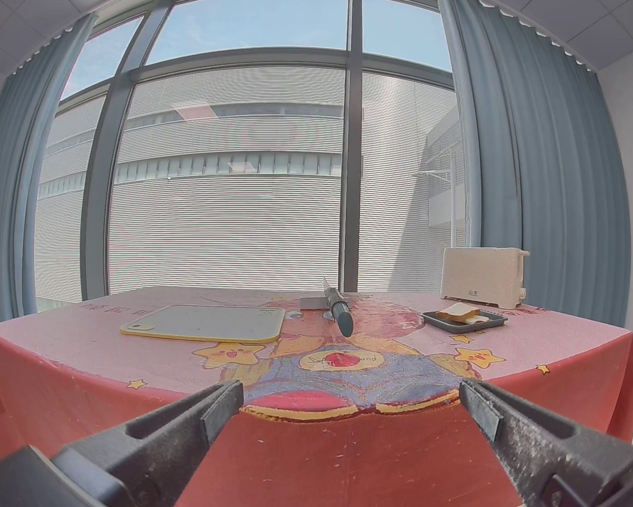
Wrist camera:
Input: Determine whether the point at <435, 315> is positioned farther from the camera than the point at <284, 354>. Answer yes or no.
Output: Yes
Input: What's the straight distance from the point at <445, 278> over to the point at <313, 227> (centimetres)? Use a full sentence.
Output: Measured point to point, the point at <445, 278> and the point at <313, 227> are 64.6 centimeters apart.
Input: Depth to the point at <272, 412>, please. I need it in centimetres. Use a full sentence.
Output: Along the camera's viewing axis, the point at <272, 412> is 16.1 centimeters out.
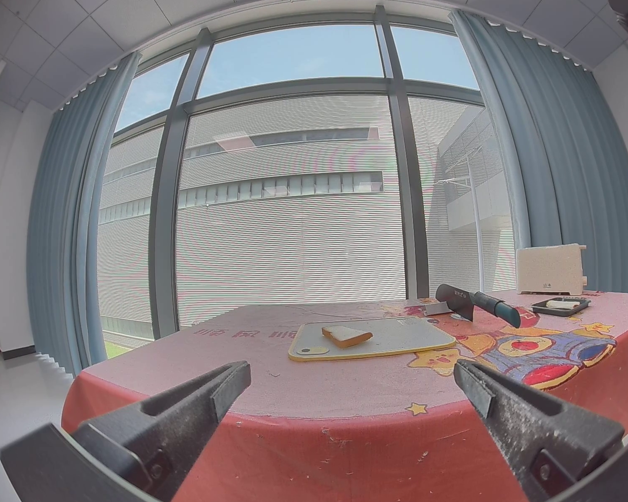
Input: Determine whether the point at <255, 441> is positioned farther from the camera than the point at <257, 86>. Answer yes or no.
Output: No
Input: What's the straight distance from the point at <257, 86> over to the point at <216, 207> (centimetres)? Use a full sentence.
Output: Measured point to point, the point at <257, 86> and the point at <216, 207> are 81.1 centimeters apart.
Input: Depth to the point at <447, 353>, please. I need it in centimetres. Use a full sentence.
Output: Along the camera's viewing axis, the point at <447, 353> is 24.5 centimeters out.
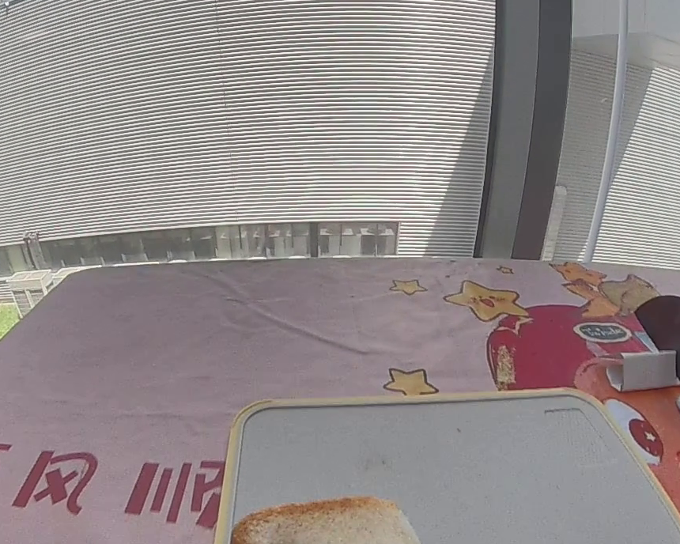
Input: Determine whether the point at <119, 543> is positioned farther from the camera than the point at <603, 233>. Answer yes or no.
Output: No
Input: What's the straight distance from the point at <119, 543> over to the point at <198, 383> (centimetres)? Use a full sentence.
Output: Measured point to point, the point at <119, 543> and the point at <198, 383> are 13.7 centimeters apart.
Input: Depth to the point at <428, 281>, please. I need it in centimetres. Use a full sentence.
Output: Along the camera's viewing axis, the point at <428, 281> is 46.2 centimeters out.
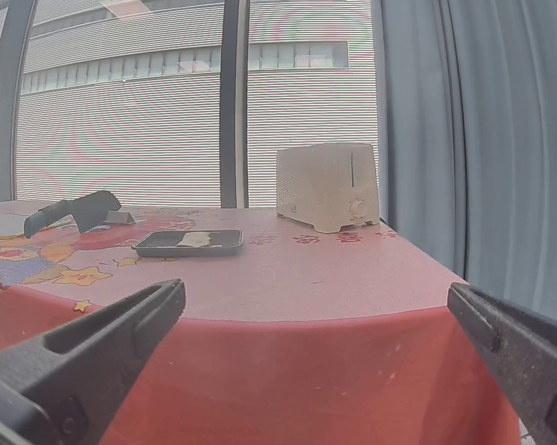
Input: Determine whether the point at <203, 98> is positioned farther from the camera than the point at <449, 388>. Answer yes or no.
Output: Yes
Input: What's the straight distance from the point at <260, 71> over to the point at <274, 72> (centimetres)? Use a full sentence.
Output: Measured point to point, the point at <260, 71> and the point at <274, 72> are 6.2 centimeters apart.
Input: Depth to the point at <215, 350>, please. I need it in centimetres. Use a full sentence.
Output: Along the camera's viewing axis, the point at <215, 350> is 23.5 centimeters out.
